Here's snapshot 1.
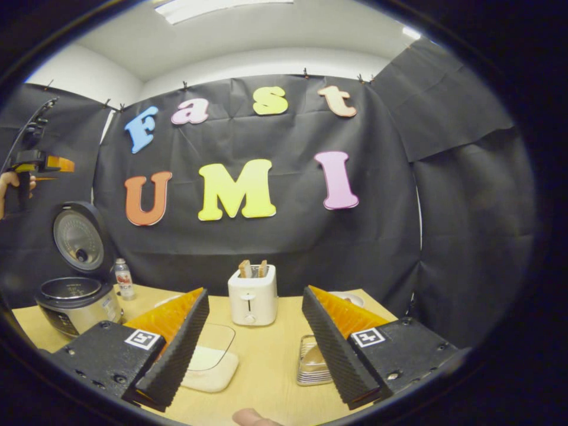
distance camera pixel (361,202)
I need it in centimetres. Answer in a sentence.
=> It's 84.5 cm away.
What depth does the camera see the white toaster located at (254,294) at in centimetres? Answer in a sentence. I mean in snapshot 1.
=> It's 45.0 cm away.
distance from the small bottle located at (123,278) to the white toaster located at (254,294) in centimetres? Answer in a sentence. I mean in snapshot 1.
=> The distance is about 50.8 cm.
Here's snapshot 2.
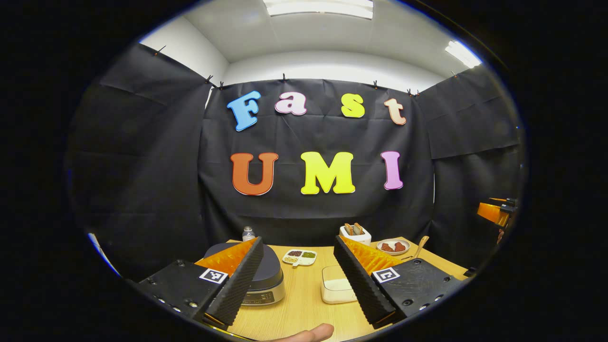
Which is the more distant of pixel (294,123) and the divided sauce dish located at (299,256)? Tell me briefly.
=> Probably pixel (294,123).
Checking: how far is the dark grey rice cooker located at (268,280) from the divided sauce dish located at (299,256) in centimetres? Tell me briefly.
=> 44.6 cm or so.
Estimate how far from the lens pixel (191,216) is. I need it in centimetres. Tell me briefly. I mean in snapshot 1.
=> 79.9 cm, roughly.
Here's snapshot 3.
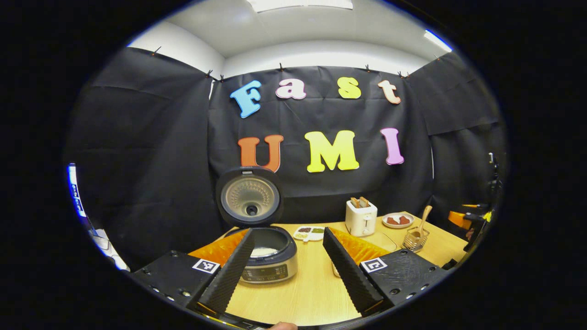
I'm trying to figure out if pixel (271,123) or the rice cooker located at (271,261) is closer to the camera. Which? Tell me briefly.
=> Going with the rice cooker located at (271,261).
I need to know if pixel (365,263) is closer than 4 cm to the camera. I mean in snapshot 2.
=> no
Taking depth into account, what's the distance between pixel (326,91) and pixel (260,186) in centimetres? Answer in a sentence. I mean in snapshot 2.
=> That's roughly 89.4 cm.
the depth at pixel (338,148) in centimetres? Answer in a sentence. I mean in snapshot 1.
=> Pixel (338,148) sits about 88.2 cm away.
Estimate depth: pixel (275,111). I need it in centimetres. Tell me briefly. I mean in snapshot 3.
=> Roughly 95.7 cm from the viewpoint.
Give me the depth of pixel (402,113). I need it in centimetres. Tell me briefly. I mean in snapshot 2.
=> Roughly 91.0 cm from the viewpoint.
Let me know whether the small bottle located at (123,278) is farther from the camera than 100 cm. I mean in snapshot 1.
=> no
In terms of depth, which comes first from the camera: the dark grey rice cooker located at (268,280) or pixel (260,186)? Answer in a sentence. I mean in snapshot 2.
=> That would be the dark grey rice cooker located at (268,280).
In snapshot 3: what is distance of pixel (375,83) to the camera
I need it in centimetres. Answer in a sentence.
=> Its depth is about 85.7 cm.
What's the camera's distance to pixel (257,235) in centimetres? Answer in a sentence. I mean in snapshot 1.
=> That's 81.4 cm.
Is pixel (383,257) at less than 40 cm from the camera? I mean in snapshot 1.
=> no
